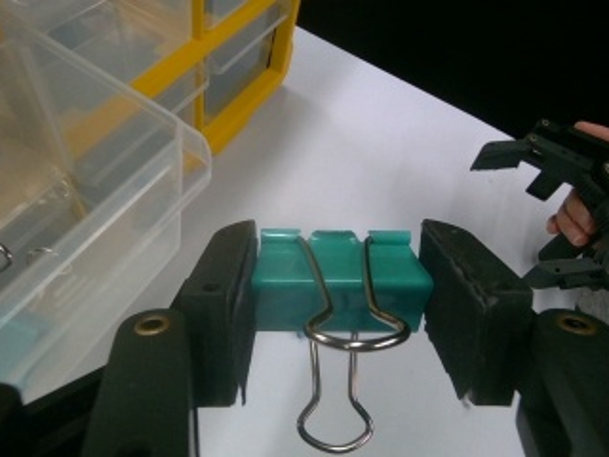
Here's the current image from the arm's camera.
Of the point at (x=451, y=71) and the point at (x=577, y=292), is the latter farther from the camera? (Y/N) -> N
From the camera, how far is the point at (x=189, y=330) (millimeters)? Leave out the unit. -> 72
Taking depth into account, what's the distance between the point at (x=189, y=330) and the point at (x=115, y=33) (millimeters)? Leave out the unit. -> 192
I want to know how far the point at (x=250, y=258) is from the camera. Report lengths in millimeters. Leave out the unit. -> 90
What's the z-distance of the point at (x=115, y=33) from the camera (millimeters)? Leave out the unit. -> 205
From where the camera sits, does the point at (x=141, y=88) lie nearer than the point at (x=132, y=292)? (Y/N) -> N
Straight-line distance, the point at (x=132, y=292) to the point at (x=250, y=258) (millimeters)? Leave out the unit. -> 101
